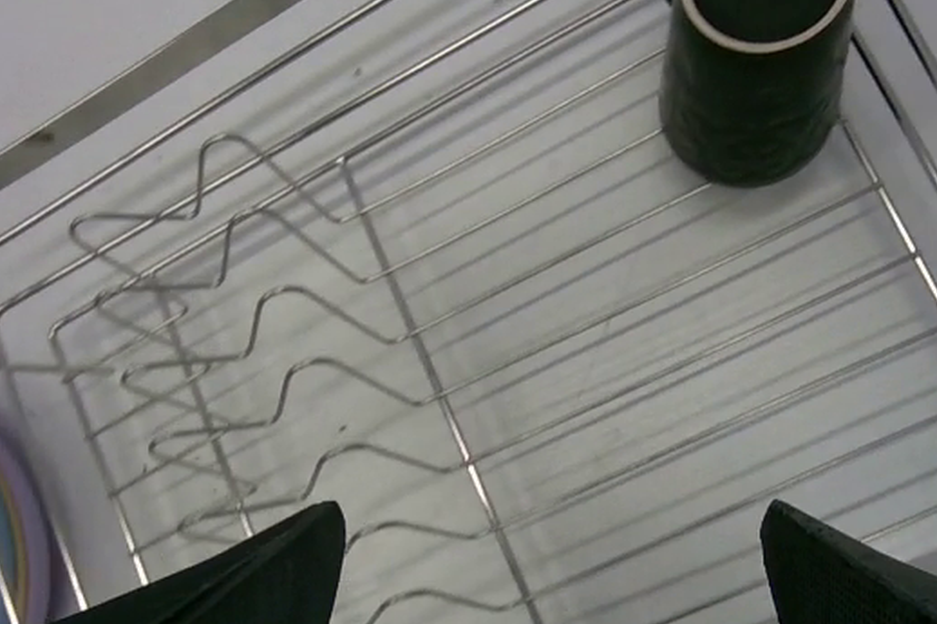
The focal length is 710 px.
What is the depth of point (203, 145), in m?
0.351
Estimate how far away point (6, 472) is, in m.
0.340
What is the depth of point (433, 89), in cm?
33.3
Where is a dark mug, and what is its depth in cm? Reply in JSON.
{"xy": [758, 42], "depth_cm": 20.1}
